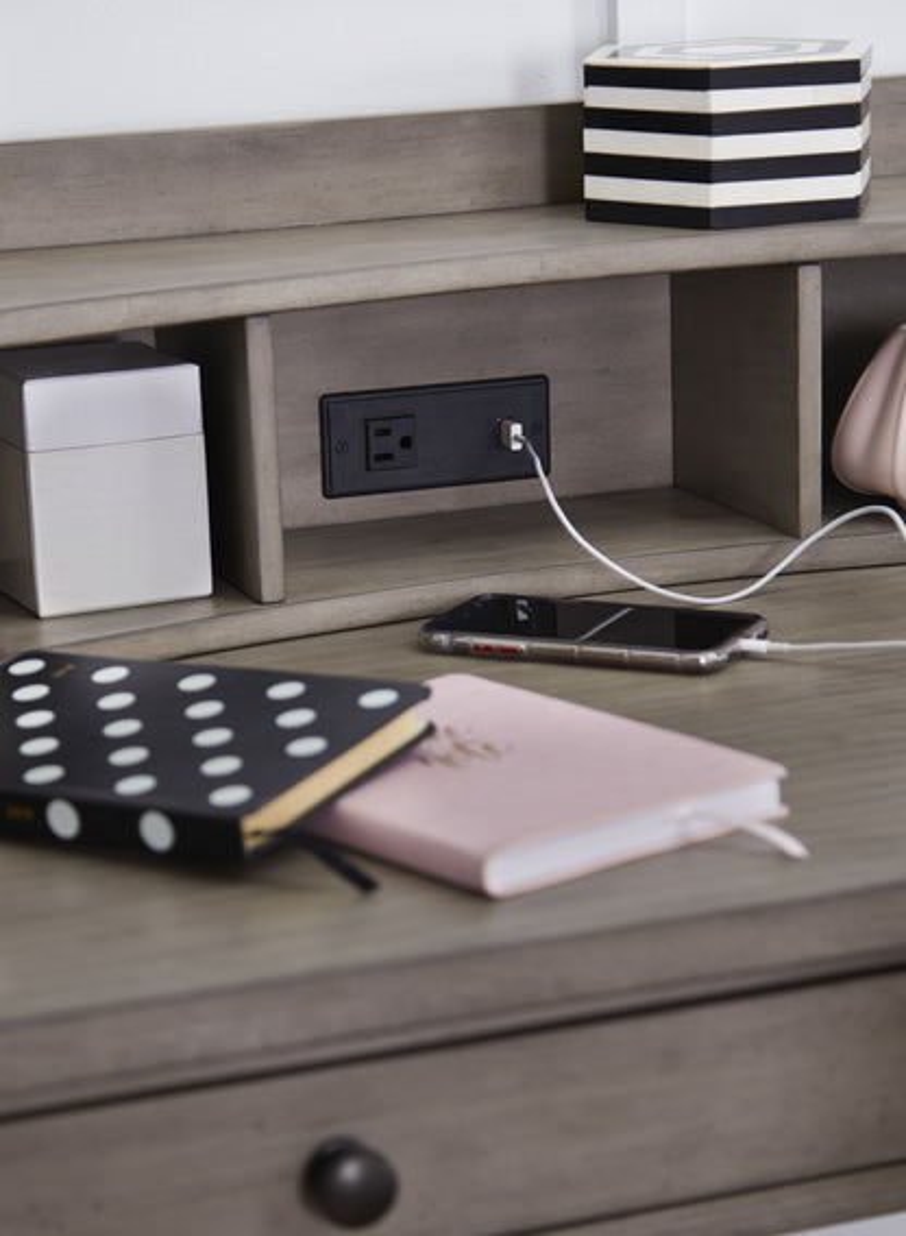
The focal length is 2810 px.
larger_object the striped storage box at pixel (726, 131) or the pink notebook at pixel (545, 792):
the pink notebook
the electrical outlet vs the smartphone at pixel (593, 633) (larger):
the smartphone
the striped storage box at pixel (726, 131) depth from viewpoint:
4ft
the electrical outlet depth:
5ft
